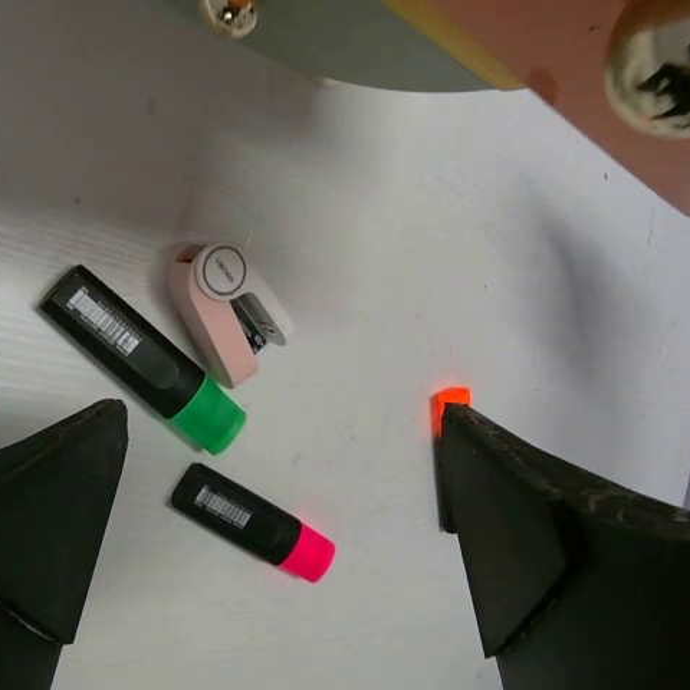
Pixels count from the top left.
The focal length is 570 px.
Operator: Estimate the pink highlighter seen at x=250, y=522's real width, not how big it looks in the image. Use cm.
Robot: 2.5 centimetres
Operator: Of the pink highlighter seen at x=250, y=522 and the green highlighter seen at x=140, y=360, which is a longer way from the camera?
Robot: the pink highlighter
